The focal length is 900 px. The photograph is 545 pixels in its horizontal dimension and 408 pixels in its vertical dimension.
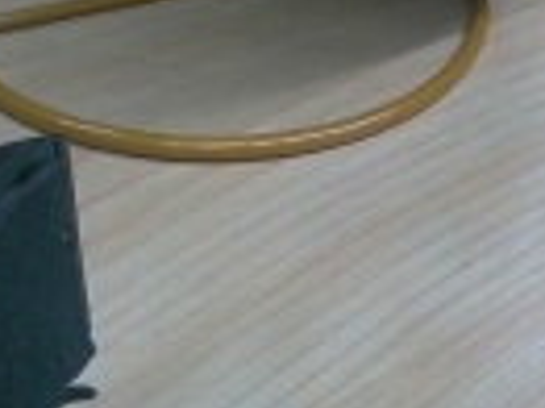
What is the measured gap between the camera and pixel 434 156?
0.720 ft

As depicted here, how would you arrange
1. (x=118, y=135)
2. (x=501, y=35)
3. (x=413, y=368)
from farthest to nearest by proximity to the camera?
(x=501, y=35)
(x=118, y=135)
(x=413, y=368)

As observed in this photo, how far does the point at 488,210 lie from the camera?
0.206 metres

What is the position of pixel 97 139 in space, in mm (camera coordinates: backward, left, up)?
(-220, 40, 15)

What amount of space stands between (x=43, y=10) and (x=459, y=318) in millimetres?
147

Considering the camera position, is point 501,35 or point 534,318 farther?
point 501,35

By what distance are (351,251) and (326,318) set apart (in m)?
0.019

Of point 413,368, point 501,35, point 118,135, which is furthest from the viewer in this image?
point 501,35

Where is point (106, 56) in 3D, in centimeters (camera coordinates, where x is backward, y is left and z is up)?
(-24.7, 4.3, 3.9)

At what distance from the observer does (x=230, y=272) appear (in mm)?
193

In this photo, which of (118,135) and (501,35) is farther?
(501,35)

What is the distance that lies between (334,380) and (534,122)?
9.6 centimetres

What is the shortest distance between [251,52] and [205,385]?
0.349 ft

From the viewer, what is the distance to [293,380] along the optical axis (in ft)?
0.569

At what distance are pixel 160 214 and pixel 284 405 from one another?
0.185 ft

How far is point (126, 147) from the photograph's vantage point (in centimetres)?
21.9

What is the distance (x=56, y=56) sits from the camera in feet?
0.809

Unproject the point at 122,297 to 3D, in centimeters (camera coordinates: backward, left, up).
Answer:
(-18.9, 2.9, -1.8)

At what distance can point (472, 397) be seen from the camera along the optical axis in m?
0.170

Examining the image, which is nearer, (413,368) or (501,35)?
(413,368)

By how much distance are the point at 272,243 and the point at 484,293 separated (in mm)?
47

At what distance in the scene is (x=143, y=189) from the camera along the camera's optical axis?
211 millimetres

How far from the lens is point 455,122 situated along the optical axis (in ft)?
0.749
